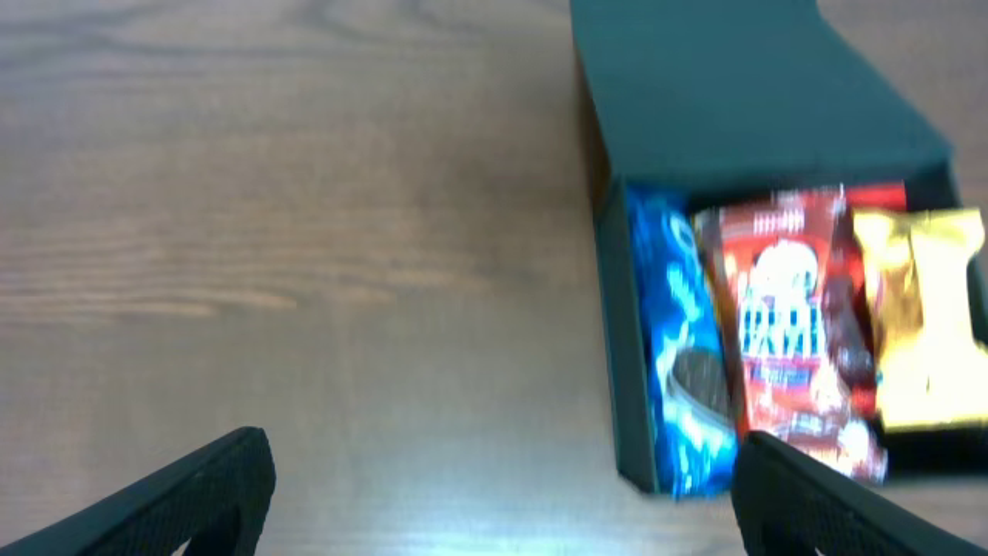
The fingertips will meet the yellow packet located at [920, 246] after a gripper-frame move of 227 mm to the right, 29 mm down and 176 mm forward.
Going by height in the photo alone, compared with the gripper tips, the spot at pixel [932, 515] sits lower.
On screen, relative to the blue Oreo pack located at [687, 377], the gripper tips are lower.
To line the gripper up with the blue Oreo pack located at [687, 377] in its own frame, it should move 98 mm to the right and 87 mm down.
